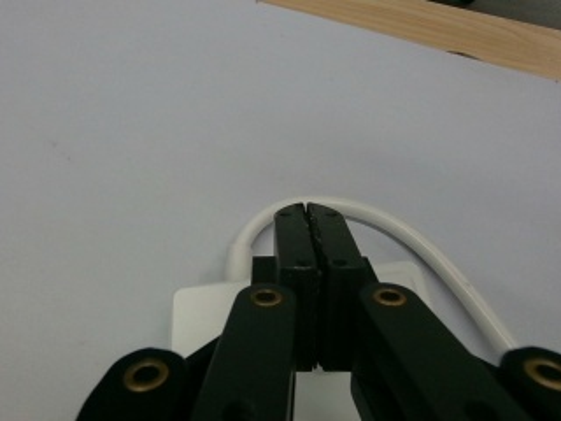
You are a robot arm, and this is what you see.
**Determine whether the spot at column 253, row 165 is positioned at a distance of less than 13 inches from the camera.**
yes

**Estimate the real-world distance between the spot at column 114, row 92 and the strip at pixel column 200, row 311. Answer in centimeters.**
approx 16.3 centimeters

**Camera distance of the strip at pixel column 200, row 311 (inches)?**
Approximately 4.9 inches.

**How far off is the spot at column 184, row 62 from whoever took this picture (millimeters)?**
244 millimeters or so.

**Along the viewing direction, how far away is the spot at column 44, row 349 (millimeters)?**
It's about 141 millimeters away.

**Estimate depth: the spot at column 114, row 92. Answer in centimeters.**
22.7 centimeters or so.

